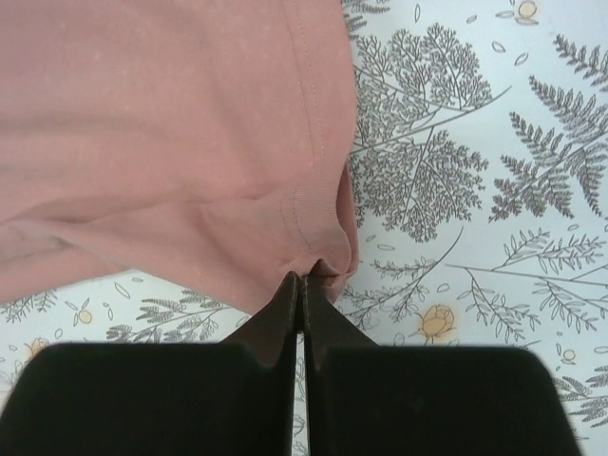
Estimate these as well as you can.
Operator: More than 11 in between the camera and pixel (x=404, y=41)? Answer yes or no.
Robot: No
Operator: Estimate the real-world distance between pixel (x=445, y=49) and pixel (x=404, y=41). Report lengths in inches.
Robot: 0.8
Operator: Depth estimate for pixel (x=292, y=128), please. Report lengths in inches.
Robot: 7.5
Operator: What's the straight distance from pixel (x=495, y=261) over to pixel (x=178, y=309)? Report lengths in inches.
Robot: 7.3
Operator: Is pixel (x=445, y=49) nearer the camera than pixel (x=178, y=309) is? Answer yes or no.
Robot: Yes
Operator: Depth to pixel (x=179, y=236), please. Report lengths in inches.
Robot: 7.7
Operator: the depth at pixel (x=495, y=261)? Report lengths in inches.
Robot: 7.8
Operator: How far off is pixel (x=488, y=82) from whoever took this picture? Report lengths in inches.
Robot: 7.1
